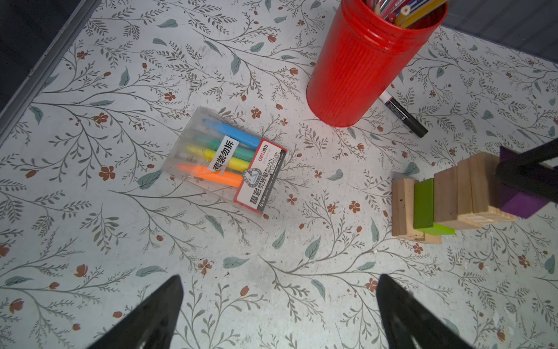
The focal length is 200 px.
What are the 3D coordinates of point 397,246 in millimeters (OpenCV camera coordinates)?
(167, 95, 278)

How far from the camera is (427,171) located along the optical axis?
323 mm

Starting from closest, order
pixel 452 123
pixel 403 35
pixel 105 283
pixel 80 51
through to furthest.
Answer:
1. pixel 403 35
2. pixel 105 283
3. pixel 80 51
4. pixel 452 123

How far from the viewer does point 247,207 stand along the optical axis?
0.801 ft

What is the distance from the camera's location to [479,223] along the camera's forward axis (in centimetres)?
20.4

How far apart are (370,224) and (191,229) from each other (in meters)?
0.242

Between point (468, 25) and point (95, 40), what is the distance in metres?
0.726

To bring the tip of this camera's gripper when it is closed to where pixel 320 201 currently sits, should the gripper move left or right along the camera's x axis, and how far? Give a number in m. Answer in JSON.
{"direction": "right", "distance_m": 0.059}

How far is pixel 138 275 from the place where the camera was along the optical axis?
22.1cm

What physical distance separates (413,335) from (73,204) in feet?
1.096

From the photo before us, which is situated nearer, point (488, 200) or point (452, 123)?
point (488, 200)

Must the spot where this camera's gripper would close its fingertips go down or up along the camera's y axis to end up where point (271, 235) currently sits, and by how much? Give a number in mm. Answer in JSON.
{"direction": "down", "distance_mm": 23}

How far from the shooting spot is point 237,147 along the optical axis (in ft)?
0.869

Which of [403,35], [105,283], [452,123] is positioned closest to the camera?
[403,35]

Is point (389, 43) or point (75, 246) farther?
point (75, 246)

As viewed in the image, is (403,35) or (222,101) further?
(222,101)

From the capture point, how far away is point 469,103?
386mm

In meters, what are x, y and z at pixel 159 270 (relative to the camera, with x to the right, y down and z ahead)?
(-0.138, 0.103, 0.226)

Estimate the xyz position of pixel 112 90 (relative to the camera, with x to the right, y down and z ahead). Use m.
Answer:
(-0.239, -0.112, 0.280)

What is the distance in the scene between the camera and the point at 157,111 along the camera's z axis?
11.06 inches

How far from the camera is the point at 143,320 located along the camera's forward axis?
0.069 meters

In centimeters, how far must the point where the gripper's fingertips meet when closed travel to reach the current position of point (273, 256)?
16.1

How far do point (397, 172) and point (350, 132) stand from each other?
0.095 m

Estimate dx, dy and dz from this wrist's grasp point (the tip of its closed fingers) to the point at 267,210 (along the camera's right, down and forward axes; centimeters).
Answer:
(-1.5, -0.6, 17.0)

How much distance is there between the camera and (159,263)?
0.227 m

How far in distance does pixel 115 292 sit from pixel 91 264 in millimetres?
40

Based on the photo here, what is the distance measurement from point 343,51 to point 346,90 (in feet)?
0.147
